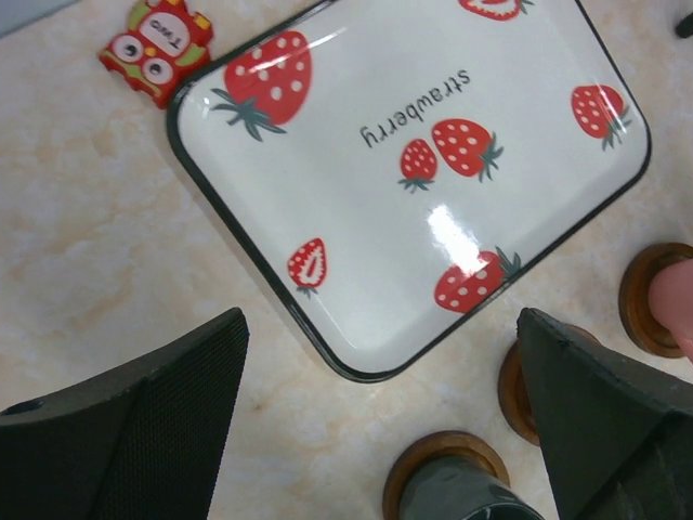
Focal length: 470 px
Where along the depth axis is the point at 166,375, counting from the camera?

About 10cm.

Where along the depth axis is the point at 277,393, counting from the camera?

About 36cm.

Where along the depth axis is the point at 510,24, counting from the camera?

About 39cm.

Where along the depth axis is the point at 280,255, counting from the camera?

About 36cm.

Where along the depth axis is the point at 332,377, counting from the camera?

About 37cm.

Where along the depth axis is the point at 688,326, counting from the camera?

About 37cm.

